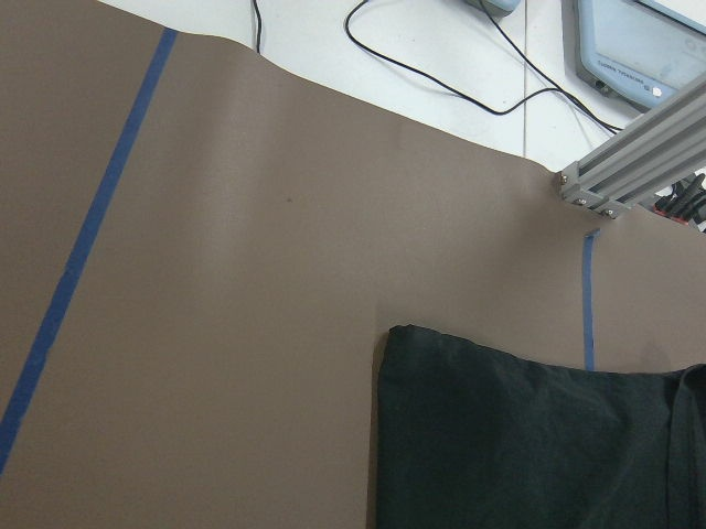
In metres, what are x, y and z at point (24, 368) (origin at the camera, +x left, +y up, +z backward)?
(0.187, -0.058, -0.291)

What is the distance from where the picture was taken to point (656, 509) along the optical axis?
40.4 centimetres

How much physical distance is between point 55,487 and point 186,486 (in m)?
0.07

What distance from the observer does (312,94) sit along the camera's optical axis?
1.411 ft

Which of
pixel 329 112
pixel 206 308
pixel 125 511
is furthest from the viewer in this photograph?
pixel 329 112

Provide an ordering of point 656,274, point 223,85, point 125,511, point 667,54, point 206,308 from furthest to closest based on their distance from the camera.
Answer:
point 667,54
point 656,274
point 223,85
point 206,308
point 125,511

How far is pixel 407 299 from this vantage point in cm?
39.5

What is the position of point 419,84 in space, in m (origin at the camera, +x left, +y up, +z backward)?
(-0.081, 0.224, -0.626)

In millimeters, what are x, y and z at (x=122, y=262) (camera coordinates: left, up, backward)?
(148, 3, -330)

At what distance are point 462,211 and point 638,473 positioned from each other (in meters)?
0.25

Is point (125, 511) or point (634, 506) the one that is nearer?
point (125, 511)

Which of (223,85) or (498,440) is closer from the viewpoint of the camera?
(498,440)

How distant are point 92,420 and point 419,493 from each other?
20.9 cm

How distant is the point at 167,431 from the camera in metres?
0.31

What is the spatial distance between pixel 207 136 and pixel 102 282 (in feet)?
0.43

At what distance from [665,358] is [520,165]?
0.724ft

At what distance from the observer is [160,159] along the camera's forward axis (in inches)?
14.30

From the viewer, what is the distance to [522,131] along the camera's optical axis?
0.66 m

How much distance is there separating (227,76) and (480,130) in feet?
1.13

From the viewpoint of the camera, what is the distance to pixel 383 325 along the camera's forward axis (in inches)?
14.97

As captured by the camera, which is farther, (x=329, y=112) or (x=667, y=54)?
(x=667, y=54)

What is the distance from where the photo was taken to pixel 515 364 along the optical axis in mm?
398

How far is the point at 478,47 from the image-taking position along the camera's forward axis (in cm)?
68.5
